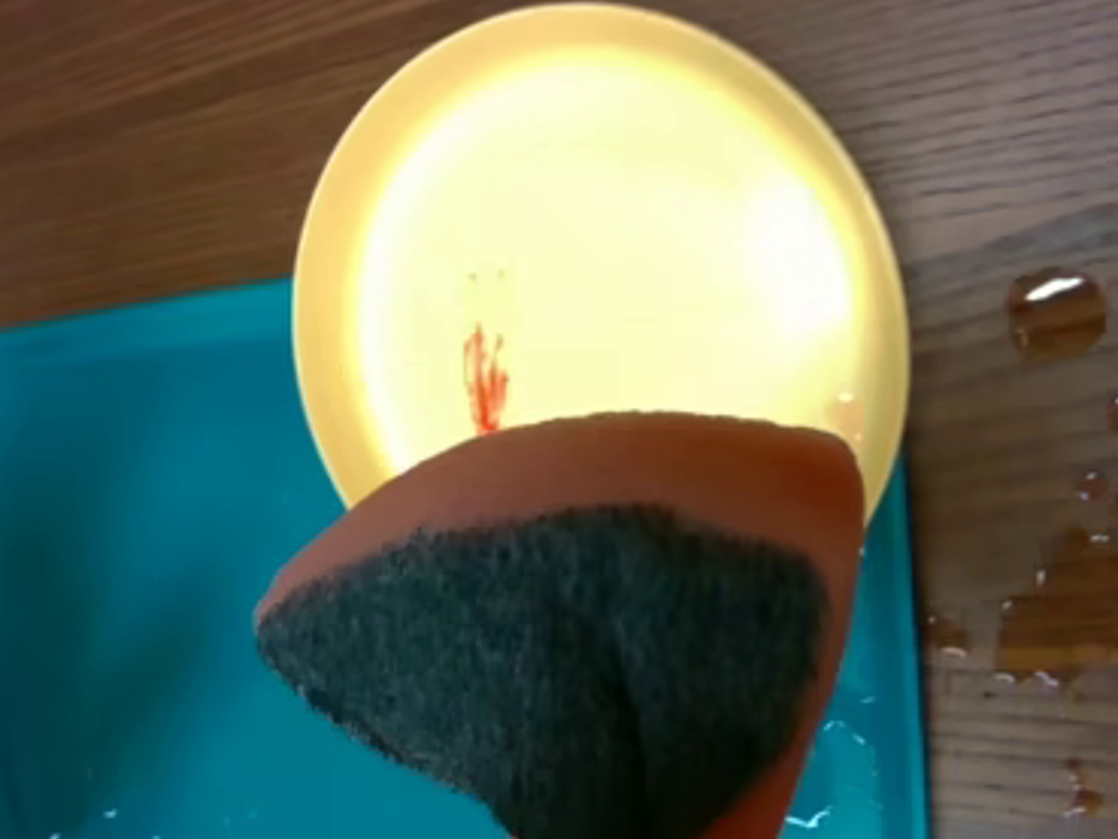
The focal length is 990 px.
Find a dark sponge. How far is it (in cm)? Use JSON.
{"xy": [565, 655], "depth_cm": 8.2}
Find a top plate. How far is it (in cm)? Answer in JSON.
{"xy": [598, 246], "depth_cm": 28.7}
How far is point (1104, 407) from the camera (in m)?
0.263
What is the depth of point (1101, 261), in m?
0.257
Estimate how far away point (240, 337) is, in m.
0.351
